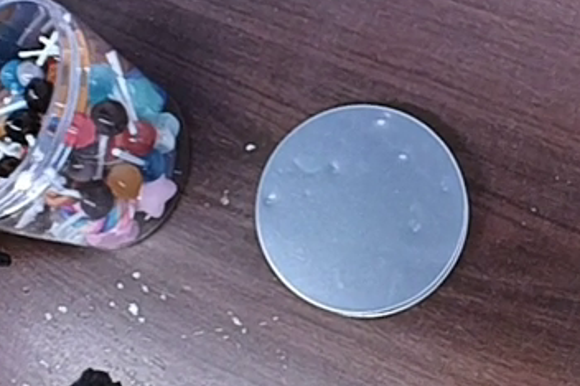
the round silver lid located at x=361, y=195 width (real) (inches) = 3.3
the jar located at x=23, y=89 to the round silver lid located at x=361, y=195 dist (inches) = 5.5
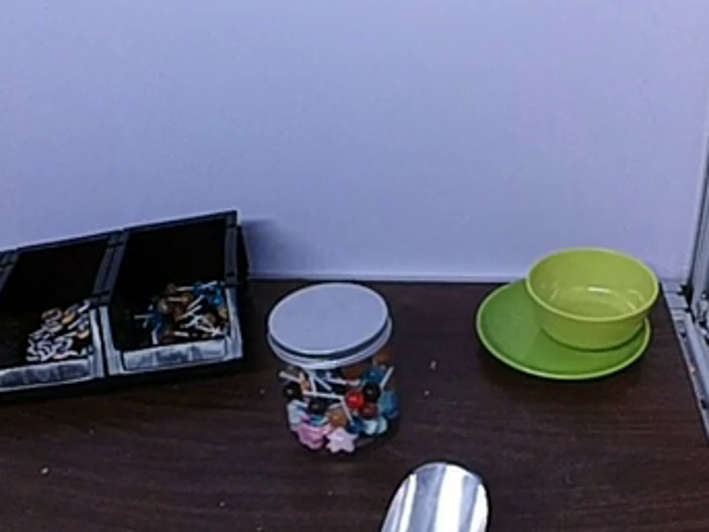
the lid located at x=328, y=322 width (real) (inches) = 3.3
